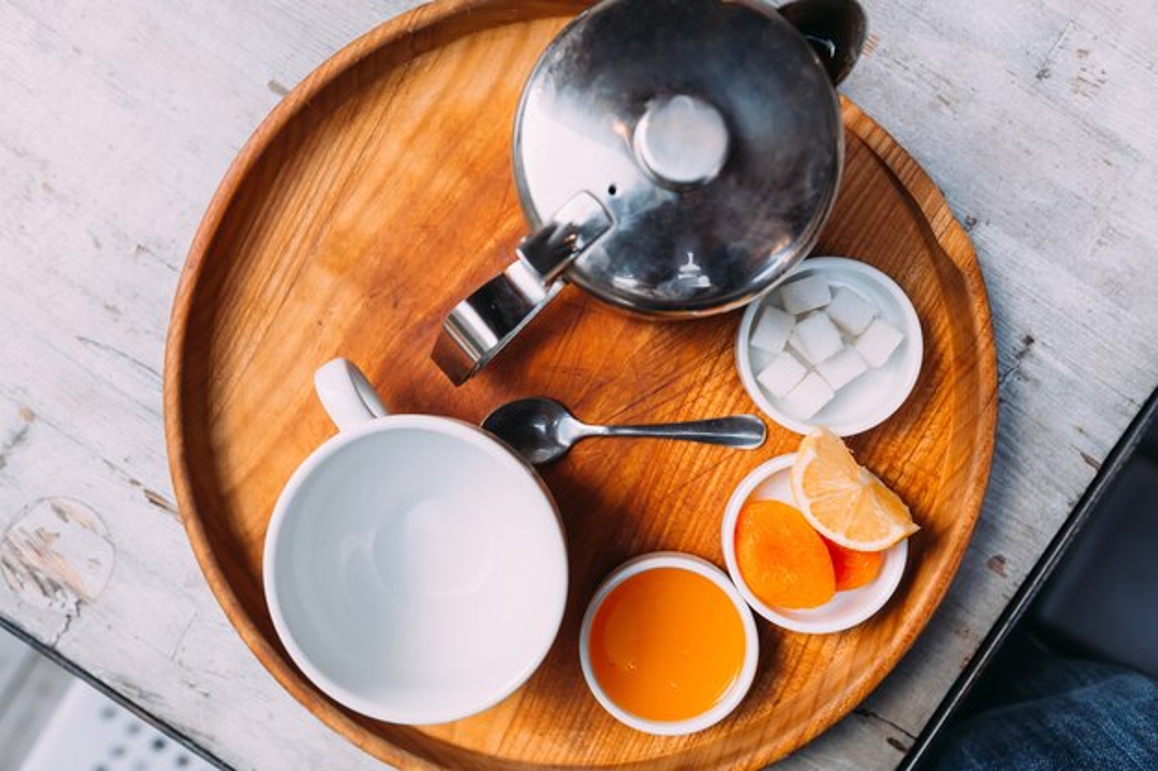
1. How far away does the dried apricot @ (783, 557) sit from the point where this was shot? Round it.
I'd estimate 63cm.
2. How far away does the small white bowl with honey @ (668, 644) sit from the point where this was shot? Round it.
I'd estimate 65cm.
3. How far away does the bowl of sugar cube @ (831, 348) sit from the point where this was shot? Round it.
I'd estimate 63cm.
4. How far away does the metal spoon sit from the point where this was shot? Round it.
I'd estimate 64cm.
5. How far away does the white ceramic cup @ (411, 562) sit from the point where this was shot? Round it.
I'd estimate 64cm.
